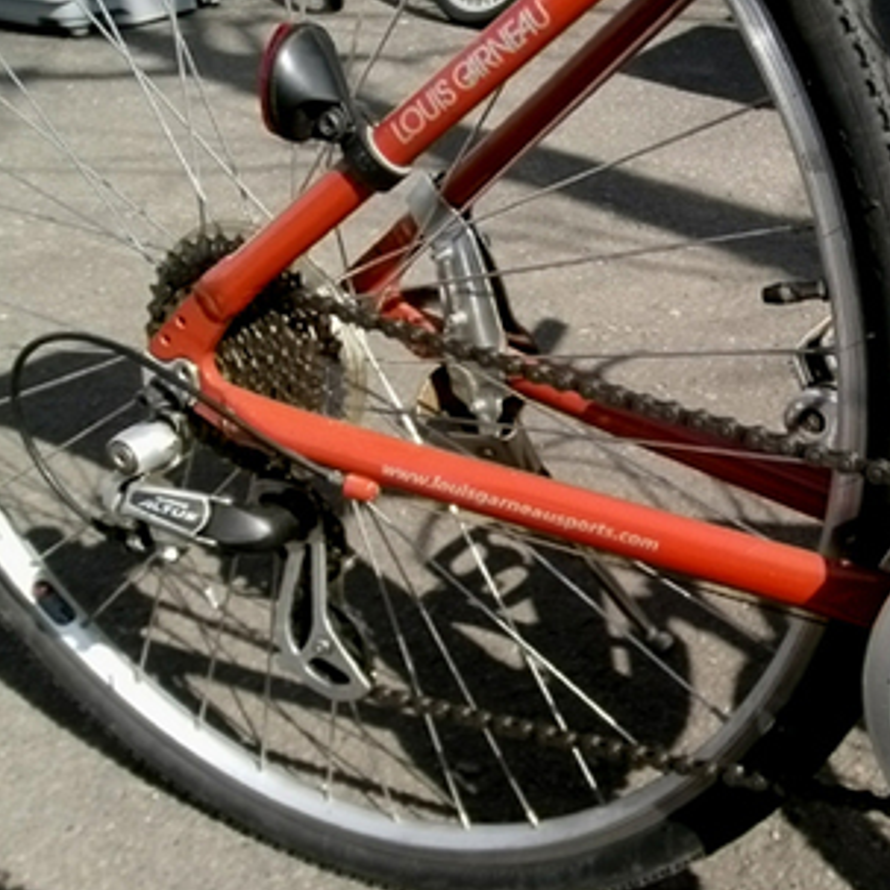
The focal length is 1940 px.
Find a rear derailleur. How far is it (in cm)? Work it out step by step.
Pixel: (248, 533)
Endpoints: (116, 436), (371, 668)
Size in pixels = sqrt((371 - 116)^2 + (668 - 436)^2) = 345 px
Physical size: about 15.6 cm
Depth = focal length * physical size / size in pixels = 1940 * 15.6 / 345 = 87.7 cm
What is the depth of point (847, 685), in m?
0.803
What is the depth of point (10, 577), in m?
0.955
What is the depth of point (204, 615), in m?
1.099
